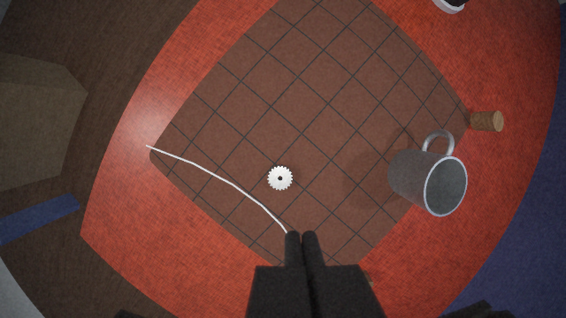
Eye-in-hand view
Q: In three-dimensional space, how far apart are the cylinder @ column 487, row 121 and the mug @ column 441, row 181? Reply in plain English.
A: Best guess: 5.8 inches.
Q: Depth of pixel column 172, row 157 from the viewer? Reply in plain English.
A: About 12.9 inches from the camera.
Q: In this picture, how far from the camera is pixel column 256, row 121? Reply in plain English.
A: Roughly 12.6 inches.
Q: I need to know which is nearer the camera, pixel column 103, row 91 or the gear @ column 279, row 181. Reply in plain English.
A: The gear @ column 279, row 181 sits closer.
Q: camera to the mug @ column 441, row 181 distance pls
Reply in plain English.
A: About 11.1 inches.
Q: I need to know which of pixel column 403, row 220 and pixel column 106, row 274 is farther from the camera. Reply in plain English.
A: Pixel column 106, row 274 is the farther one.
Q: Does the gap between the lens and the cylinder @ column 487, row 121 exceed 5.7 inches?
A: Yep.
